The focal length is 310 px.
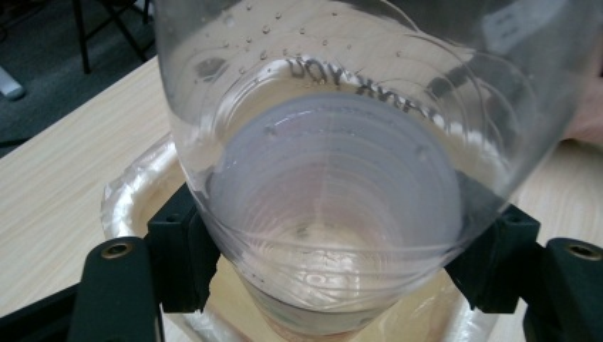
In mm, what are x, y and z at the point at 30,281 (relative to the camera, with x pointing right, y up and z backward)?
(-239, -97, -270)

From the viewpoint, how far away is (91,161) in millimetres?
341

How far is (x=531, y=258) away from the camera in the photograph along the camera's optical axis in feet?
0.224

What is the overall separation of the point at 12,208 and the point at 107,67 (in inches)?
52.03

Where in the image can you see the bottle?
(334, 178)

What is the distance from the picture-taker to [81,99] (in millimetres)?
1278

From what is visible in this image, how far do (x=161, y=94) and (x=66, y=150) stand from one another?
0.126 meters

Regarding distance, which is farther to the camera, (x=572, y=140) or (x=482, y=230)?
(x=572, y=140)

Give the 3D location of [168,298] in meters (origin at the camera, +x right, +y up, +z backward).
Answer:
(-0.031, -0.030, -0.072)

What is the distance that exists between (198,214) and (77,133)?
0.380 metres

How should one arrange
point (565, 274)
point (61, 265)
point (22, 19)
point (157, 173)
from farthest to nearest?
point (22, 19)
point (61, 265)
point (157, 173)
point (565, 274)

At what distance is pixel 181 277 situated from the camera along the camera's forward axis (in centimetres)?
7.1

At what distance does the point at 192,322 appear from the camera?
12.1cm

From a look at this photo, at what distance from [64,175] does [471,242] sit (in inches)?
15.45

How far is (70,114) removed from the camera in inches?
15.06

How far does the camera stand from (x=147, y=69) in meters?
0.430

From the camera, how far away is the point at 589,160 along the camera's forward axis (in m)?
0.338

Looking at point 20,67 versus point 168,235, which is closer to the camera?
point 168,235
